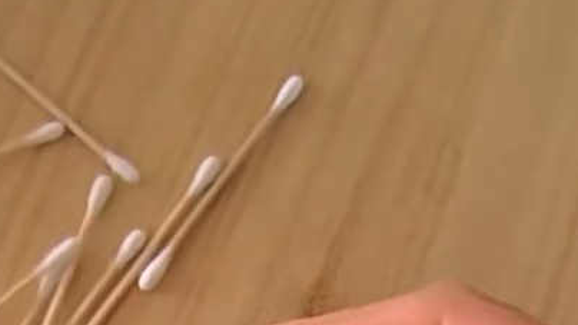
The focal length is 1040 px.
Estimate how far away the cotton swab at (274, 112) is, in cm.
27.6
